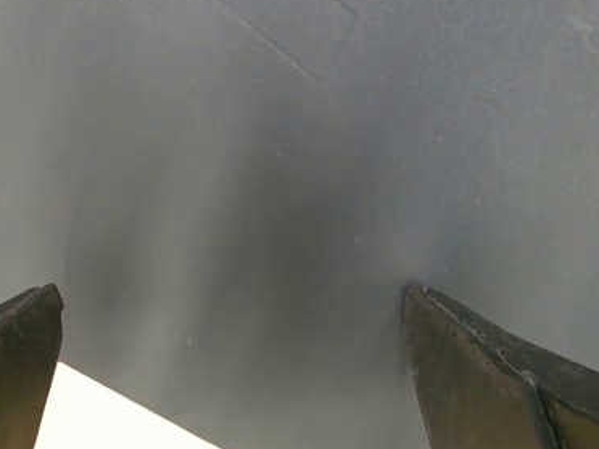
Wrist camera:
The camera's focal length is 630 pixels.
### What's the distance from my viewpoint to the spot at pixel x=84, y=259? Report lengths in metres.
The camera is 0.157 m from the spot at pixel x=84, y=259.

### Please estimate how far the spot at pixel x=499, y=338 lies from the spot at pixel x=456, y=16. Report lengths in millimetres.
Close to 69 mm.

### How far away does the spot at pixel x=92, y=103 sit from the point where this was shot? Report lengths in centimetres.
About 14.6 cm from the camera.

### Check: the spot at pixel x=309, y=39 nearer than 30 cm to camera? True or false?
true

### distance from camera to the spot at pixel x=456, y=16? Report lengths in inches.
The depth is 5.4 in.

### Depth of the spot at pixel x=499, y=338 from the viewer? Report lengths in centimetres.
The spot at pixel x=499, y=338 sits about 10.9 cm away.

